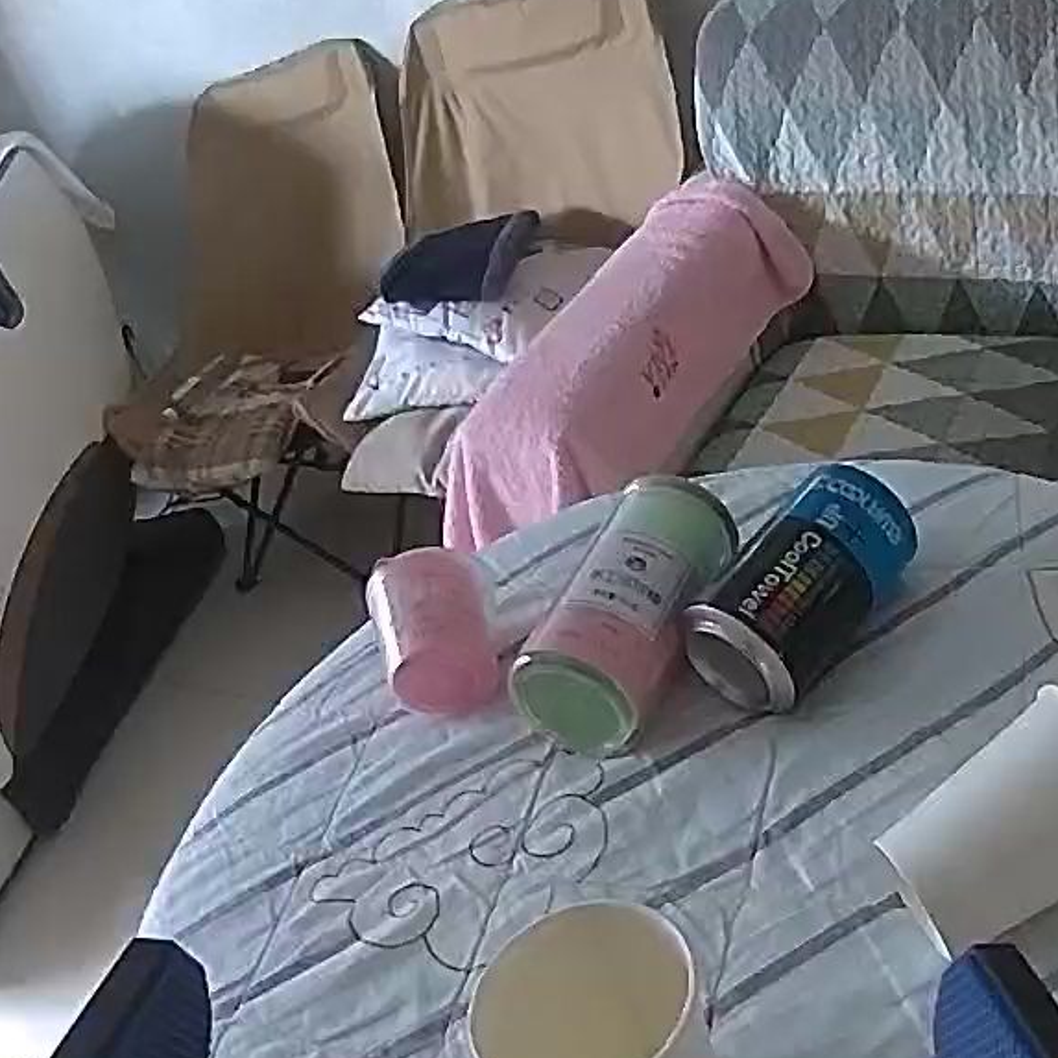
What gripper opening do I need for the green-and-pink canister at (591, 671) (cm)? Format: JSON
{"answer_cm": 5.6}
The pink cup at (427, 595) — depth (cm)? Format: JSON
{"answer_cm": 58.8}
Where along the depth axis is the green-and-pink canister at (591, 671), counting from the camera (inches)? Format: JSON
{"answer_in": 19.9}
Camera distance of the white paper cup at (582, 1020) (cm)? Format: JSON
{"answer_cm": 34.0}
